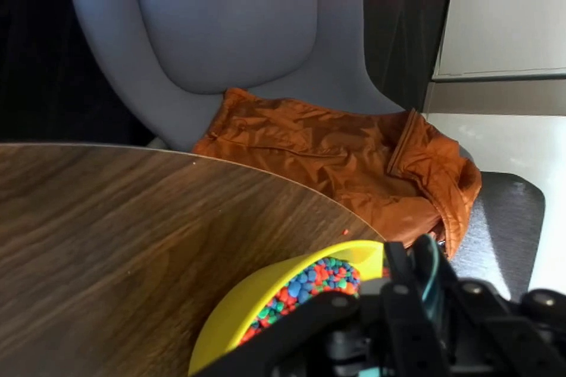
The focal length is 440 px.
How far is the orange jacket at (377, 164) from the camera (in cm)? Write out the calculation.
Actual size ~ 57.1 cm
Edge pixels: (224, 95), (471, 207)
Size in pixels = sqrt((471 - 224)**2 + (207 - 95)**2) = 271 px
Depth = focal length * actual size / size in pixels = 440 * 57.1 / 271 = 92.7 cm
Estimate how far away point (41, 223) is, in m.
0.183
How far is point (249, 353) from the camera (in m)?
0.098
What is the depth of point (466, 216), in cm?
87.1
